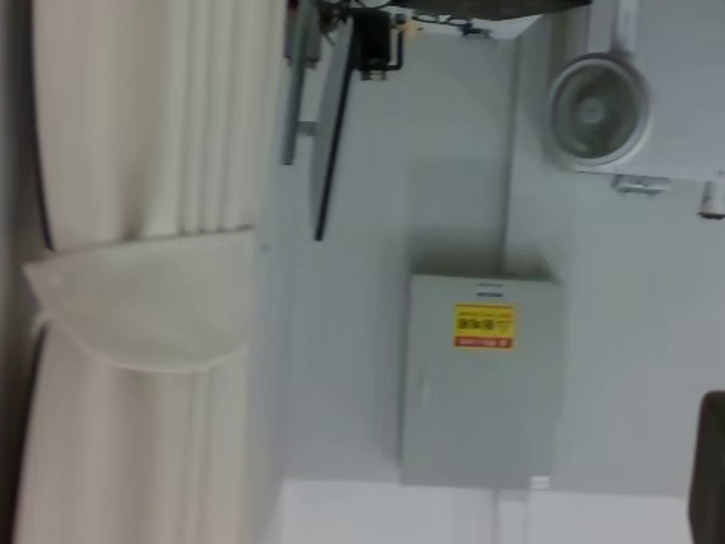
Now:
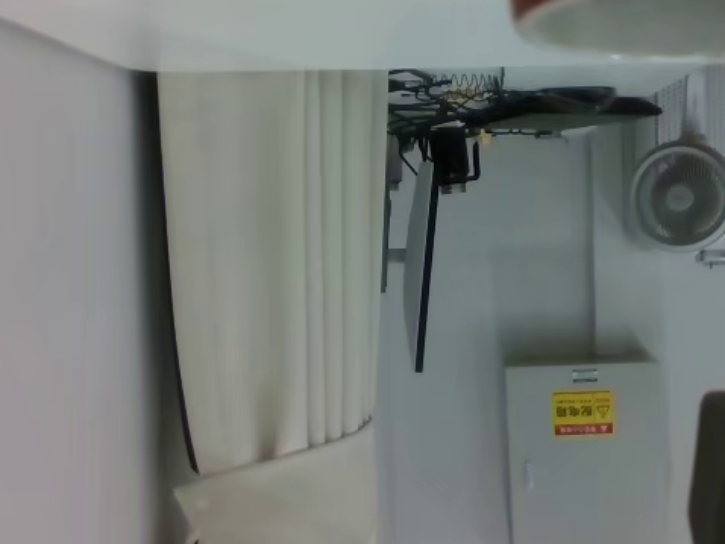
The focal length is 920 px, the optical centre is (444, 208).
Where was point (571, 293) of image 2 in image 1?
[484, 207]
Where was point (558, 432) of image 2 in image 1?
[458, 343]
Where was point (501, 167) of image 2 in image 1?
[426, 66]
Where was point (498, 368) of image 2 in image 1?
[404, 277]
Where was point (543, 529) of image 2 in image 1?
[434, 437]
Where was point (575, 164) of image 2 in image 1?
[501, 78]
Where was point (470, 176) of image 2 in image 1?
[392, 65]
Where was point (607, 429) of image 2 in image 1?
[506, 344]
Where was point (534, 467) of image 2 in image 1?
[431, 376]
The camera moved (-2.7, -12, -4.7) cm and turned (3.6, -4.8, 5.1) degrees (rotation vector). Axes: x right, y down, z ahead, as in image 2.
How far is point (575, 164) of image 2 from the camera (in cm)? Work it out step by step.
In image 1: (501, 78)
Lens distortion: small
With the camera's turn undone = (501, 78) rotated by (-3.6, 4.8, -5.1) degrees = (569, 128)
Disparity in y = 128 - 164 = -36 px
Pixels from centre = 128 - 208 = -80 px
Depth = (focal length · move down - pixels from centre · move ahead) / disparity = (920 · (-12) - (-80) · (-4.7)) / (-36) = (-11040 - 376) / (-36) = -11416 / (-36) = 317.1 cm
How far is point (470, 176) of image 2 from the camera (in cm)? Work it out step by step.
In image 1: (392, 65)
Lens distortion: small
With the camera's turn undone = (392, 65) rotated by (-3.6, 4.8, -5.1) degrees = (459, 126)
Disparity in y = 126 - 176 = -50 px
Pixels from centre = 126 - 208 = -82 px
Depth = (focal length · move down - pixels from centre · move ahead) / disparity = (920 · (-12) - (-82) · (-4.7)) / (-50) = (-11040 - 385.4) / (-50) = -11425.4 / (-50) = 228.5 cm
